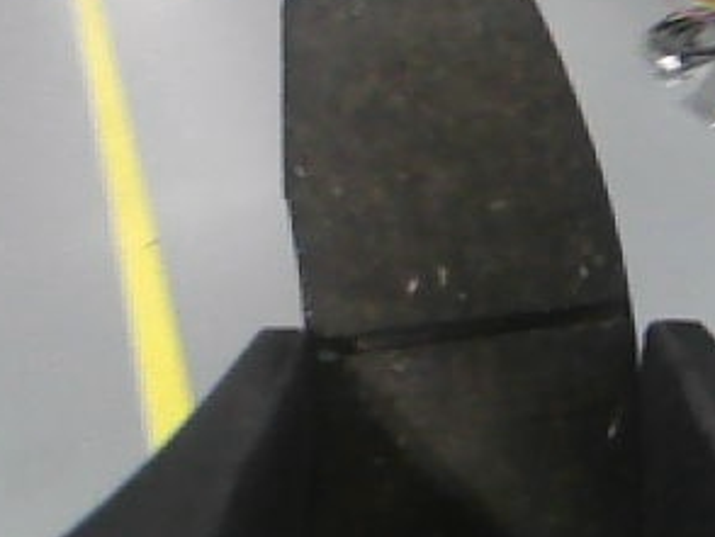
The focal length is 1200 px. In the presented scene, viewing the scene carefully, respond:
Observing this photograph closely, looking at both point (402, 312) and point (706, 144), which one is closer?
point (402, 312)

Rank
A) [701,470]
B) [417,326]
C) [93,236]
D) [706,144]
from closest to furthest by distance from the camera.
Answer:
[701,470] < [417,326] < [706,144] < [93,236]

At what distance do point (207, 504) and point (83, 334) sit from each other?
173.1 centimetres

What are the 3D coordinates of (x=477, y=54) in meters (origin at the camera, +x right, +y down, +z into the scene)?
(0.013, -0.023, 0.126)

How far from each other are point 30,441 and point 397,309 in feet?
5.205

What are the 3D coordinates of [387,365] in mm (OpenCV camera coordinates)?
(3, 9, 119)

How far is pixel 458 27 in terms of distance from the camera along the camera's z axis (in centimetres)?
12.7

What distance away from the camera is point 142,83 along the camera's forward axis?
7.712 ft

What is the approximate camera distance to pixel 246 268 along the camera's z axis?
1813 mm

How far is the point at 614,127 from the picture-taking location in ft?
6.197

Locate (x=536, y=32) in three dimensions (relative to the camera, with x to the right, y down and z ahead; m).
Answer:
(0.019, -0.026, 0.128)

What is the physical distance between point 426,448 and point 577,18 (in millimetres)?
2174

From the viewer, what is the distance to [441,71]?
12.5 cm

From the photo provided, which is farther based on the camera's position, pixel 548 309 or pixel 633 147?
pixel 633 147

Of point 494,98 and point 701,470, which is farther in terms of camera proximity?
point 494,98

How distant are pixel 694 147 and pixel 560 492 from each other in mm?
1769

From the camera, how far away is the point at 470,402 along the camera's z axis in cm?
11.8

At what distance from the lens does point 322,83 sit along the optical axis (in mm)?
126

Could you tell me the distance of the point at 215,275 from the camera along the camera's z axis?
5.952 feet

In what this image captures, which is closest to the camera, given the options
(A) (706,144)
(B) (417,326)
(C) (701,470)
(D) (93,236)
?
(C) (701,470)

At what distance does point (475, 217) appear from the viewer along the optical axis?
0.120 meters

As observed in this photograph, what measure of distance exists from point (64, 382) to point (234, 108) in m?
0.677
